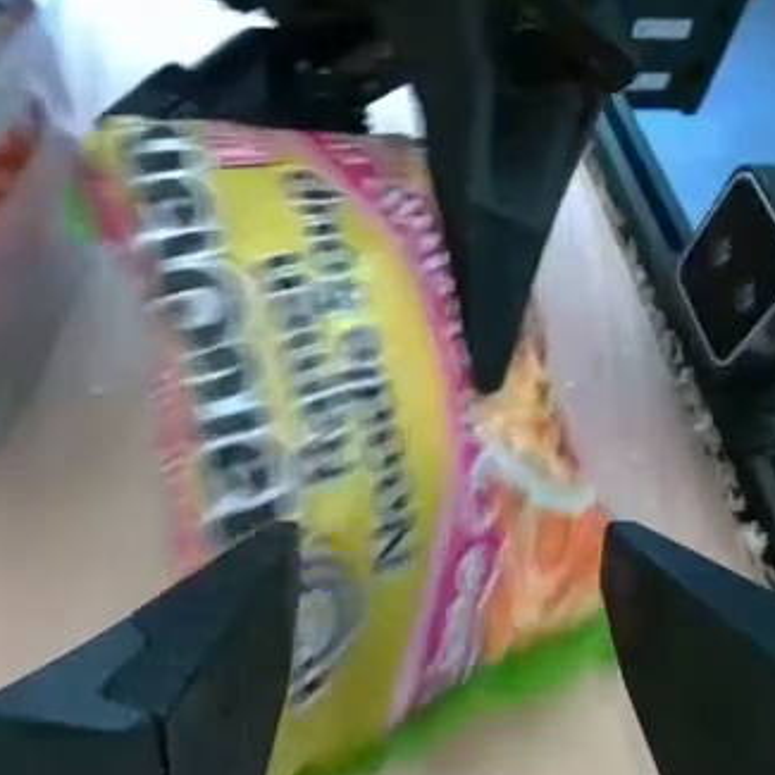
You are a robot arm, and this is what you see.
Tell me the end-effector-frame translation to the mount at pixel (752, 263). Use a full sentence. Reaching the mount at pixel (752, 263) means the fingers travel 9.1 cm to the right, 2.3 cm up and 11.3 cm forward.
